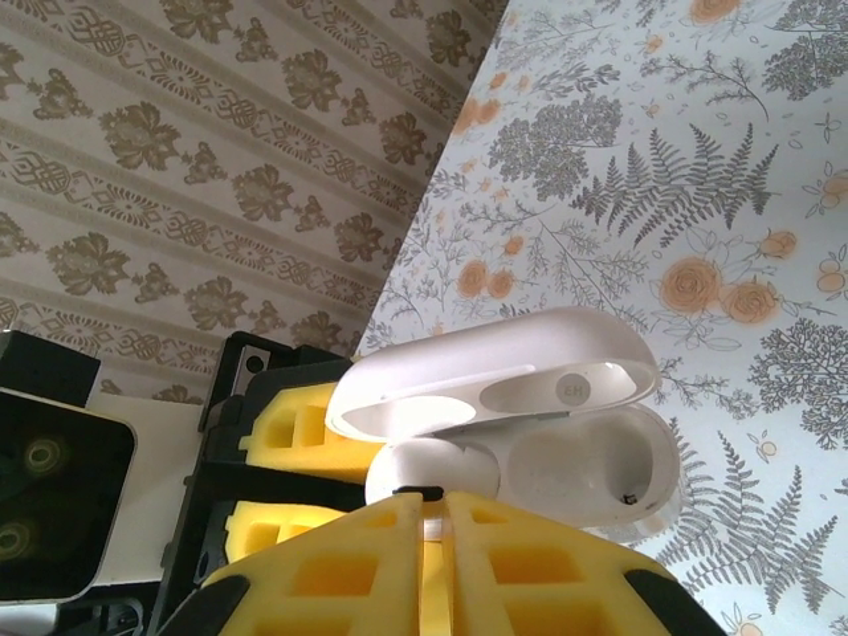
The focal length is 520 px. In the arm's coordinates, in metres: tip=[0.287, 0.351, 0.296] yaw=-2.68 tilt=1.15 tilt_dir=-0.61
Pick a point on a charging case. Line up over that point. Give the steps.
Charging case: pixel (517, 411)
Spot straight below the gripper: (834, 559)
Gap right in the image ~ 0.018 m (measured parallel to the ground, though from here the point appears left of the landing spot)
Gap up in the image ~ 0.016 m
Image right, in the arm's axes = (cos(yaw), sin(yaw)) = (cos(-2.68), sin(-2.68)) = (-0.895, -0.445)
Image up, in the arm's axes = (-sin(yaw), cos(yaw)) = (0.445, -0.895)
Move = gap right * image right + gap up * image up = 0.018 * (-0.895, -0.445) + 0.016 * (0.445, -0.895) = (-0.009, -0.022) m
Target = tip + move = (0.287, 0.351) + (-0.009, -0.022) = (0.278, 0.329) m
Distance to move = sqrt((-0.009)**2 + (-0.022)**2) = 0.024 m
Lined up already (within 0.02 m)? 0.024 >= 0.02, so no
